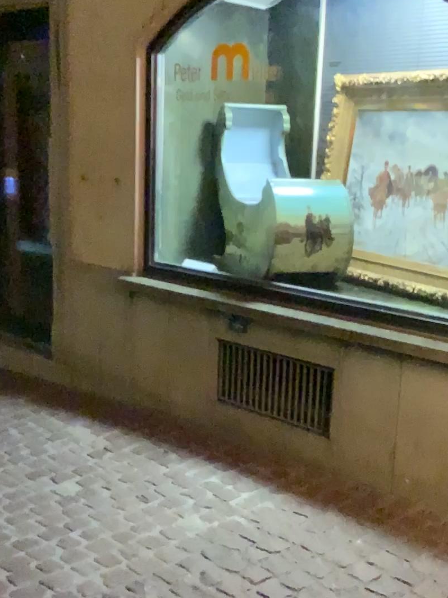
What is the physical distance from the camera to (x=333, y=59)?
15.9 feet

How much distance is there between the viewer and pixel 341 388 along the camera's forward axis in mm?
3725

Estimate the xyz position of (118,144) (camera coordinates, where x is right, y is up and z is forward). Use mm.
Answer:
(-522, 764, 4479)

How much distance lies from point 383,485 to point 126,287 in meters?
1.71

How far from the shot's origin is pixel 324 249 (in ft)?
13.6

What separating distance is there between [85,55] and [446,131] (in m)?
1.98

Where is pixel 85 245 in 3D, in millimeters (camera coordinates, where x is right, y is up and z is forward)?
(-739, 283, 4783)

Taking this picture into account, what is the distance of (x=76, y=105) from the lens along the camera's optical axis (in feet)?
15.4

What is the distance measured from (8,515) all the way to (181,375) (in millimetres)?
1288

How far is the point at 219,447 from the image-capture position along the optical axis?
398cm

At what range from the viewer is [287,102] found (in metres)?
4.77

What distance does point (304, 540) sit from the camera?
3.14m

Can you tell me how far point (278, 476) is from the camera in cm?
368

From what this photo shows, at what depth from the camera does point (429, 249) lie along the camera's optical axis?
3.93 m

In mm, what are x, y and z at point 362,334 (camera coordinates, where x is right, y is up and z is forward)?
(552, -139, 3565)
